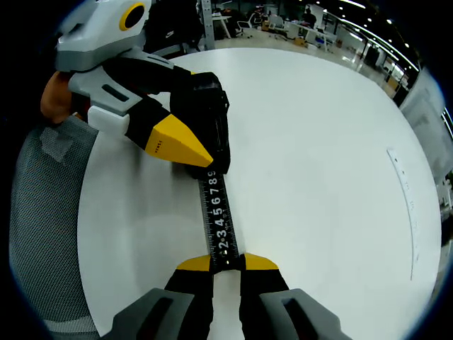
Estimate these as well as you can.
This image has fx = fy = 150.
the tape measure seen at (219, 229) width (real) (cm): 2.3
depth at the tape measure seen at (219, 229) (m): 0.114
